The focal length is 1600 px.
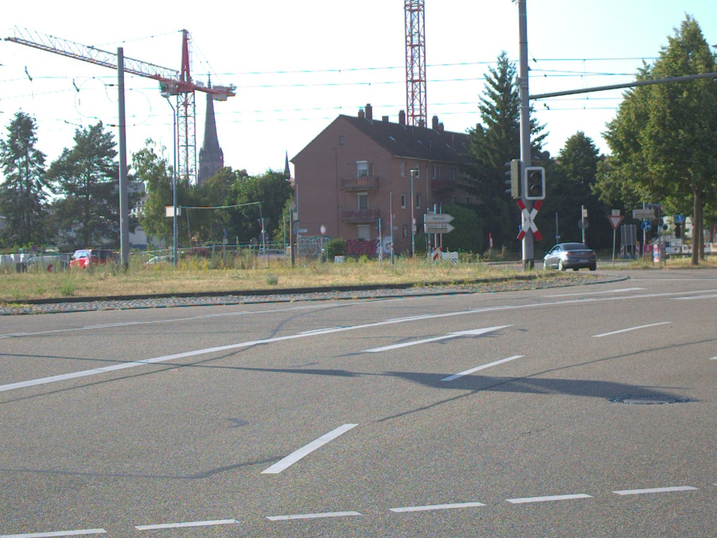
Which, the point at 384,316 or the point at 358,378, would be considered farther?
the point at 384,316

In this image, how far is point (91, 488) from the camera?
31.8 feet

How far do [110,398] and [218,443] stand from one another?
355 cm

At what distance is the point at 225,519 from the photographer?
874 cm

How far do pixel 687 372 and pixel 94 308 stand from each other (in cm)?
1539

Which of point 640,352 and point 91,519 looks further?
point 640,352

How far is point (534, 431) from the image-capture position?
12.2m

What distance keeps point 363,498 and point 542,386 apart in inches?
266

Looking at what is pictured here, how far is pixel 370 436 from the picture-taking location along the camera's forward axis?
12.1 m

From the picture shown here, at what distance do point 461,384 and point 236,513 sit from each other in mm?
7415

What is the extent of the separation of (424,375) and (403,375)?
0.73ft

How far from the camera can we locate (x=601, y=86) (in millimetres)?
48072

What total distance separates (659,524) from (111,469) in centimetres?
375

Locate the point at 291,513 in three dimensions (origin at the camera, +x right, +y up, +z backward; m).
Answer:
(-0.37, -1.34, -8.85)

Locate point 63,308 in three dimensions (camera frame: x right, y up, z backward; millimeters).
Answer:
(-5492, -726, -29885)

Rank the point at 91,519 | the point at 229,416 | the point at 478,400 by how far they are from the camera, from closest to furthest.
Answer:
the point at 91,519
the point at 229,416
the point at 478,400

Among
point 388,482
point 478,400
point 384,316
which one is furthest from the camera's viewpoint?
point 384,316

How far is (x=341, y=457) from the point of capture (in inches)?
432

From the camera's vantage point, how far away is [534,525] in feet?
27.9

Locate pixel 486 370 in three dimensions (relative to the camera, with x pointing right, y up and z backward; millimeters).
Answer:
(1390, -1103, -17495)

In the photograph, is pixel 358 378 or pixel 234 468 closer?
pixel 234 468

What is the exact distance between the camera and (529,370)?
688 inches

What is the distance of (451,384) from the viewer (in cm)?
1605
